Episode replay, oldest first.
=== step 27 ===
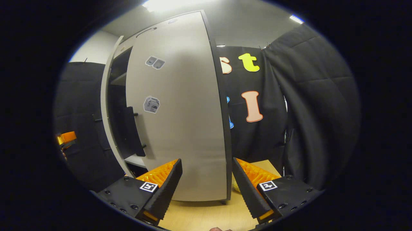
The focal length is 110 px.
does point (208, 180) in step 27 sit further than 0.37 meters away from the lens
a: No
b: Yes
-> a: No
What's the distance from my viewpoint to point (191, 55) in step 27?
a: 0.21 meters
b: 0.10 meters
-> a: 0.21 meters
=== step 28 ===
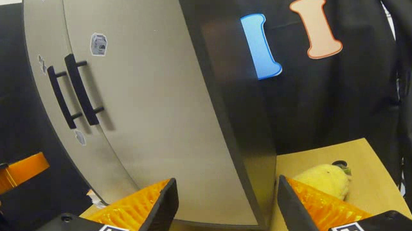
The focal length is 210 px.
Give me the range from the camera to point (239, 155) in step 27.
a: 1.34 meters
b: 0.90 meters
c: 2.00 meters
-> b: 0.90 meters
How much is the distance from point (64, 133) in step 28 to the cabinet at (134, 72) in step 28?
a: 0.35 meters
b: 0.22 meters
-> a: 0.35 meters
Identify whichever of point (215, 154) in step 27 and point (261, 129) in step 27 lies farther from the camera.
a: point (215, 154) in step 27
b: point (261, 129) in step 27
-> b: point (261, 129) in step 27
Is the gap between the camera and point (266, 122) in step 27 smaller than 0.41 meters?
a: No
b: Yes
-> a: No
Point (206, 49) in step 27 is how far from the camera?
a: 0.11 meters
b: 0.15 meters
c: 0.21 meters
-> c: 0.21 meters
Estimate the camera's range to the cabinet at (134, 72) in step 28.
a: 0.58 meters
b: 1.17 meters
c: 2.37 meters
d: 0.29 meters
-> d: 0.29 meters
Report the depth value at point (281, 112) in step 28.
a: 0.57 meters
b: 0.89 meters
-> b: 0.89 meters
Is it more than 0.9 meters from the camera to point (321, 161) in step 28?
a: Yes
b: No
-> b: No
